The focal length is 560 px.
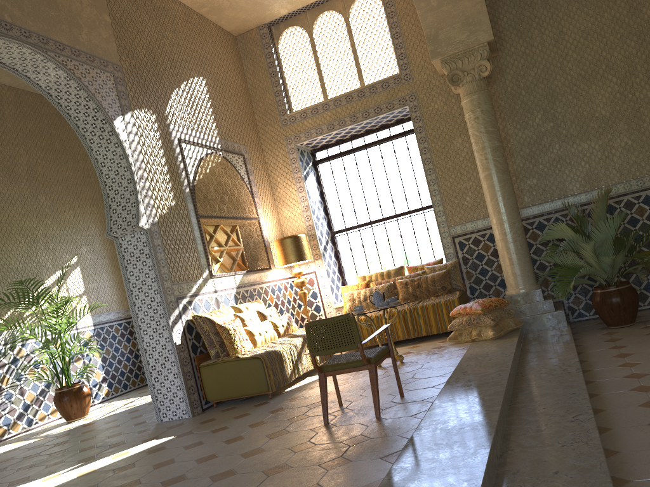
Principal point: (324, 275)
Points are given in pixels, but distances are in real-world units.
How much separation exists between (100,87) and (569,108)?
8725 mm

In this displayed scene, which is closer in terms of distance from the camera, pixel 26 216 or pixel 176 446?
pixel 176 446

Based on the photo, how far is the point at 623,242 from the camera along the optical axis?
9.95 metres

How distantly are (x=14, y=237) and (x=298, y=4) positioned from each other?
8.36 metres

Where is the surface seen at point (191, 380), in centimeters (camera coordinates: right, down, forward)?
(-218, 173, 919)

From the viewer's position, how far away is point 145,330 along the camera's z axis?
30.1 ft

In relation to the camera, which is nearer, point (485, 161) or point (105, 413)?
point (485, 161)

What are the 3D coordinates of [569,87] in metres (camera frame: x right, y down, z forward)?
(4.85, -3.72, 11.16)

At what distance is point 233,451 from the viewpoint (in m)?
6.32

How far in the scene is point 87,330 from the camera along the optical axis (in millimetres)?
14028

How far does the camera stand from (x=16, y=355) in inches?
475

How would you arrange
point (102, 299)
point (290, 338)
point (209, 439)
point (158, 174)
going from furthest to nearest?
point (102, 299) > point (290, 338) > point (158, 174) > point (209, 439)

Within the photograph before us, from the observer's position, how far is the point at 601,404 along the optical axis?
6.05 meters

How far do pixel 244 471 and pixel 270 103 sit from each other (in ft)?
33.1

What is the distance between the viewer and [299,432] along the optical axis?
21.1 ft

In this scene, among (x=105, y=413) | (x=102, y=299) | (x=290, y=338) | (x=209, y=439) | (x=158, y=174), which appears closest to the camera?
(x=209, y=439)

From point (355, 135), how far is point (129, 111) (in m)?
6.07

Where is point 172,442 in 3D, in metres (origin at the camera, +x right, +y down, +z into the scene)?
(-2.03, 2.24, 7.48)

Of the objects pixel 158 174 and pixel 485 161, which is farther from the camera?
pixel 485 161

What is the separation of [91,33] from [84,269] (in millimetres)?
7072

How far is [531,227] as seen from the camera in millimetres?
11601

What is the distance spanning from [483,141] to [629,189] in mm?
2978

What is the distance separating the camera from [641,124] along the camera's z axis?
35.3 feet
